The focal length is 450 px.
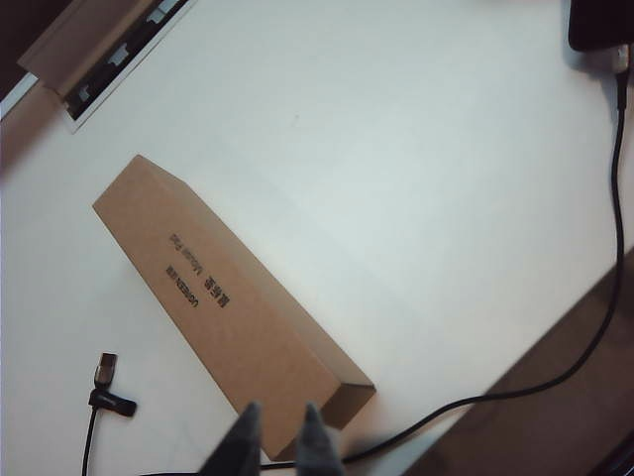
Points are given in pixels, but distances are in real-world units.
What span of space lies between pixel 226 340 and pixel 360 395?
0.331ft

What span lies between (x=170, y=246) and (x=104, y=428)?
19.0 cm

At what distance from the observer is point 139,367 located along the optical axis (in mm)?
421

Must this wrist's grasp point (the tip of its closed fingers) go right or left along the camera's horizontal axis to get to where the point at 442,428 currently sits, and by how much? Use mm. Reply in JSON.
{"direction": "right", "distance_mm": 89}

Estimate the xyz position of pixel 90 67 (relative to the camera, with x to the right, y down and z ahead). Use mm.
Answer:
(-321, -234, 618)

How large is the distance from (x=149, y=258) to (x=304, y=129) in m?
0.188

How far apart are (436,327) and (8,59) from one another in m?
0.653

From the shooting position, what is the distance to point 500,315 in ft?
1.040

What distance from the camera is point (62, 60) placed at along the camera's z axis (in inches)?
24.16

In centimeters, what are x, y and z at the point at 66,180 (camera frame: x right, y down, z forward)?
(-31.8, -7.2, 55.6)

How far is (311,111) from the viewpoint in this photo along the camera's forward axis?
0.444 meters

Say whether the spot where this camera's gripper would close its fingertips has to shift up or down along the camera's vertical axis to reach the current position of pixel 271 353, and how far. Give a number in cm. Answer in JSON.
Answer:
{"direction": "down", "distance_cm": 3.9}

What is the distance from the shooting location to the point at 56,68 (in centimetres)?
61.6

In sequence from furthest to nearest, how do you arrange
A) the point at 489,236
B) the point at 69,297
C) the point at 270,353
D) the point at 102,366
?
1. the point at 69,297
2. the point at 102,366
3. the point at 489,236
4. the point at 270,353

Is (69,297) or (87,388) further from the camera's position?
(69,297)

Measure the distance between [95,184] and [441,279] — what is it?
0.416 m

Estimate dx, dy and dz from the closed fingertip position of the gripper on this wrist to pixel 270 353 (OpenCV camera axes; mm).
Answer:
(-27, 39, 207)

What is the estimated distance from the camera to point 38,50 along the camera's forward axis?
58.9cm

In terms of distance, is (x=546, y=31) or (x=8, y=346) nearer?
(x=546, y=31)

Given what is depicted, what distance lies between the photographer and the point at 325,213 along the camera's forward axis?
400mm

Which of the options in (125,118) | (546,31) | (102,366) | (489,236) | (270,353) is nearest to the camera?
(270,353)

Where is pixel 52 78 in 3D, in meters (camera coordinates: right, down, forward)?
(-0.375, -0.220, 0.620)

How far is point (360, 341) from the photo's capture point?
13.76 inches

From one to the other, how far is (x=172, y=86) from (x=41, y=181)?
21.3 cm

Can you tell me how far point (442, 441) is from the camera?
308mm

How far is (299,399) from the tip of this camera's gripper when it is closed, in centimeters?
19.9
